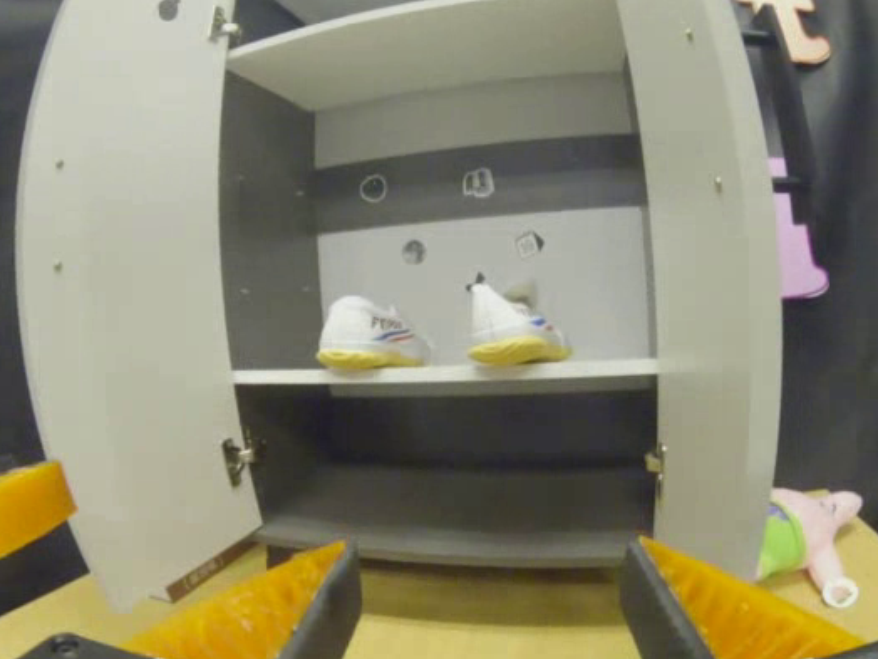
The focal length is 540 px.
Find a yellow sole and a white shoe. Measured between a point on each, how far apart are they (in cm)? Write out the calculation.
Yellow sole: pixel (521, 351), depth ≈ 46.7 cm
White shoe: pixel (366, 342), depth ≈ 51.2 cm
Gap in the image plane ≈ 14.7 cm
Depth gap = 51.2 - 46.7 = 4.5 cm
Total distance = sqrt(gap in the image plane^2 + depth gap^2) = sqrt(14.7^2 + 4.5^2) = 15.4 cm
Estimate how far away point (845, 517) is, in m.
0.65
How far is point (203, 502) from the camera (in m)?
0.47
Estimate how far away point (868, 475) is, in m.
0.85
